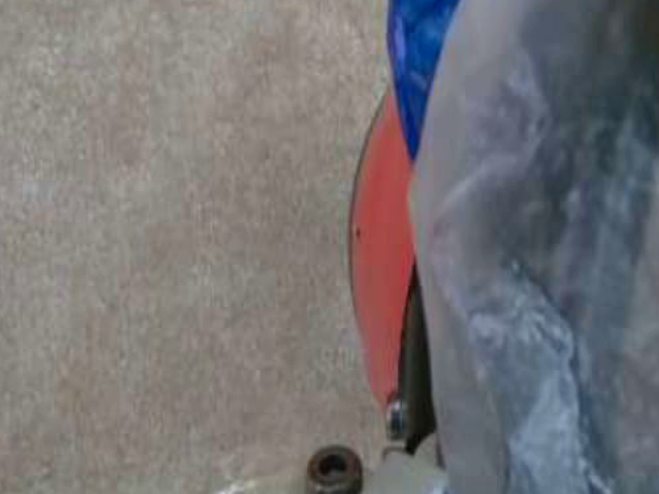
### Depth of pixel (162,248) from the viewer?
Roughly 408 mm

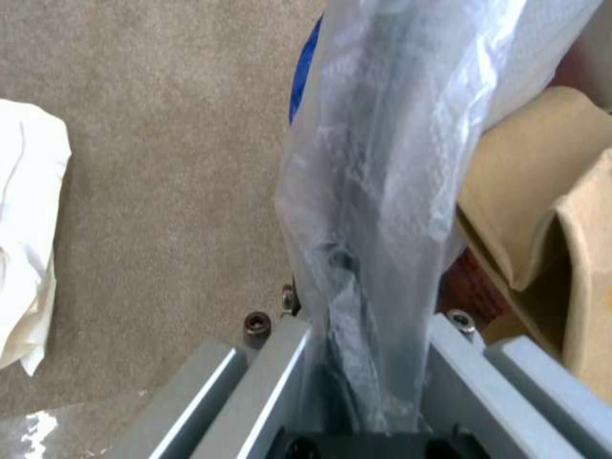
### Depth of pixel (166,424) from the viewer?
Roughly 67 mm

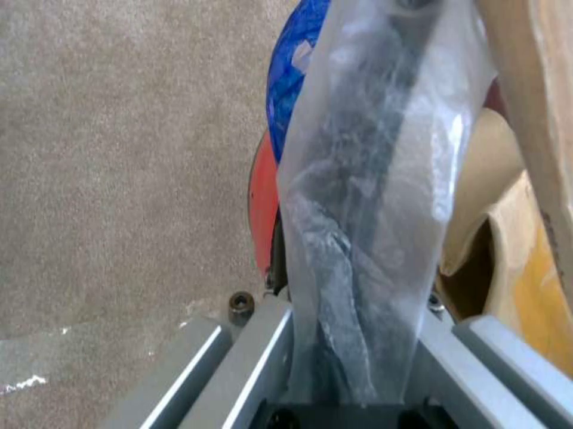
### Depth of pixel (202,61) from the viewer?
Roughly 423 mm

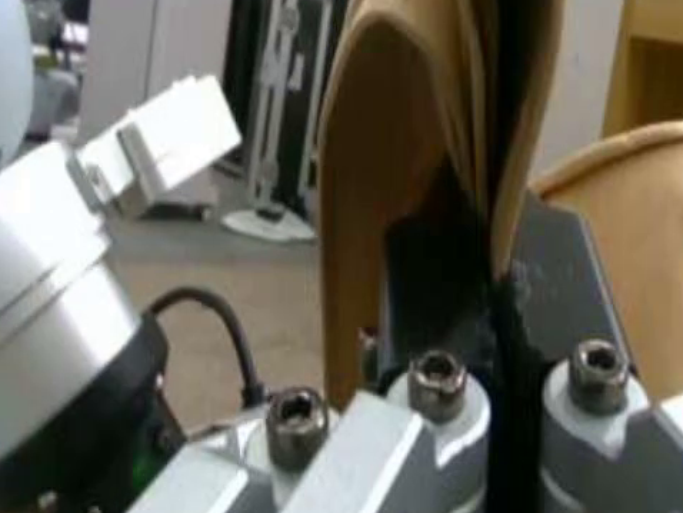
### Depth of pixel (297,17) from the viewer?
Roughly 2605 mm

